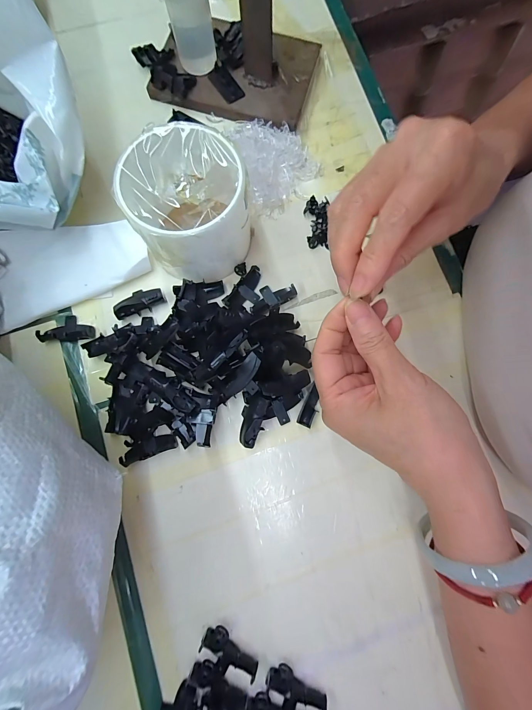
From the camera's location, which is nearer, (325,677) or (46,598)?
(46,598)

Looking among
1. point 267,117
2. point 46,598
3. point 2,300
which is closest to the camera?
point 46,598

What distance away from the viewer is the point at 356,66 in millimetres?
297

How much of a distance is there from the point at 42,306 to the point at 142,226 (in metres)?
0.125

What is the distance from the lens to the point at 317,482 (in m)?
0.226

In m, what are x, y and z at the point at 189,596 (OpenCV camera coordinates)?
(-0.056, 0.176, 0.210)

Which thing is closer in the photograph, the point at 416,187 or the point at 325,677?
the point at 416,187

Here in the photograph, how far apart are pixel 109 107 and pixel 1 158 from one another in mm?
129

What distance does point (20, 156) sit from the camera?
19.5 cm

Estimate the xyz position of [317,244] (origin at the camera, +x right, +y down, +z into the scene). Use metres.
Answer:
(0.046, -0.099, 0.258)

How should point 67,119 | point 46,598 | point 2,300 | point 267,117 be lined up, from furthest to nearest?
1. point 267,117
2. point 2,300
3. point 67,119
4. point 46,598

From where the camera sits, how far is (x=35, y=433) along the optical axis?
0.141 m

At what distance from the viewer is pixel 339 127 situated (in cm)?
28.2

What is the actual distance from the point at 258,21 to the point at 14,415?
332 millimetres

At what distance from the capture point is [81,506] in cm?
14.3

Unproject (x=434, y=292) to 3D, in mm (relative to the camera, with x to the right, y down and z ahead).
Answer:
(148, -55, 254)

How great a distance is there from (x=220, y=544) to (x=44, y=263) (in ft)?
0.880

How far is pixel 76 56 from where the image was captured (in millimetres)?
293

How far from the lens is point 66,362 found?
0.238 meters

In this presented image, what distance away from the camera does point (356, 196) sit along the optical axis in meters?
0.151

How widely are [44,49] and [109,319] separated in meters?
0.172

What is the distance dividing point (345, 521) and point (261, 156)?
31.7 cm
